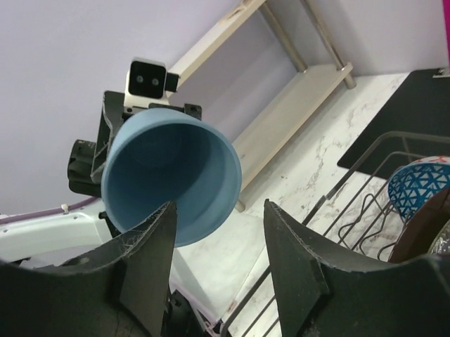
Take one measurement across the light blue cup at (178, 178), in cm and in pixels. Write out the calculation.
Real span ≈ 7.6 cm
Endpoints: (107, 160), (238, 194)
Span in pixels = √((238 - 107)² + (194 - 160)²) = 135 px
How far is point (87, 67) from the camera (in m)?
0.669
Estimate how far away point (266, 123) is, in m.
0.802
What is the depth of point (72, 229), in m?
0.381
